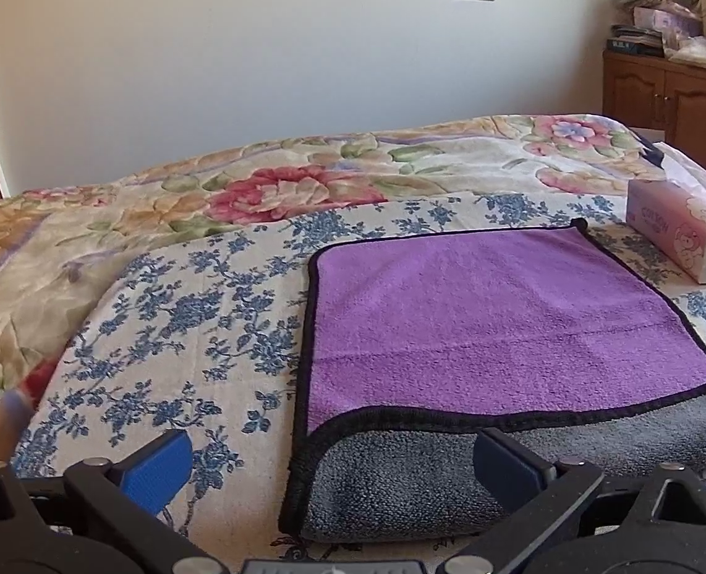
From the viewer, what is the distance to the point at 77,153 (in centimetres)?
151.4

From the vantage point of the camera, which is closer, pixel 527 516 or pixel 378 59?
pixel 527 516

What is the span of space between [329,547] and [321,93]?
1.611m

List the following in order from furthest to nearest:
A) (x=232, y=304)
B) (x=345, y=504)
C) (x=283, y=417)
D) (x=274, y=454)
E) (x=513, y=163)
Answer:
(x=513, y=163) → (x=232, y=304) → (x=283, y=417) → (x=274, y=454) → (x=345, y=504)

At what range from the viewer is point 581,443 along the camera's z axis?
0.640 ft

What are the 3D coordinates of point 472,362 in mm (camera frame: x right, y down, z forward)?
(74, 46, 277)

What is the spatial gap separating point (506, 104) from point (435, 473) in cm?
176.0

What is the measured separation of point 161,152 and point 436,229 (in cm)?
143.1

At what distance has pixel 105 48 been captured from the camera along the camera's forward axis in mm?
1340

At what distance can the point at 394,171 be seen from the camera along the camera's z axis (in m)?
0.759

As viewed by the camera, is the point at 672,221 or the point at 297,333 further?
the point at 672,221

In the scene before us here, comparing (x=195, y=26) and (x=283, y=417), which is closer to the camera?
(x=283, y=417)

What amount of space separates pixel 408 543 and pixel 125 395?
0.684 ft

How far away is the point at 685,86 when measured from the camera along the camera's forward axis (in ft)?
3.734

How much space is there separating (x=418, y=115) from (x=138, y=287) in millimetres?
1449

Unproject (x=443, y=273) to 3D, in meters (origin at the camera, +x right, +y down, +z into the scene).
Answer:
(0.076, -0.012, 0.384)

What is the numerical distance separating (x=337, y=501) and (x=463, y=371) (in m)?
0.131

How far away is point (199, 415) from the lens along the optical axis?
0.257 metres

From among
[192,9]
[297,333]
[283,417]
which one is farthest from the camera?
[192,9]

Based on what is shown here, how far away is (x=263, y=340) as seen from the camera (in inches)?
12.70

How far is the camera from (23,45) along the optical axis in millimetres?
1244

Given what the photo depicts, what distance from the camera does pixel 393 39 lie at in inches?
58.74

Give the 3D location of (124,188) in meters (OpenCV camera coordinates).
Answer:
(-0.440, -0.199, 0.804)
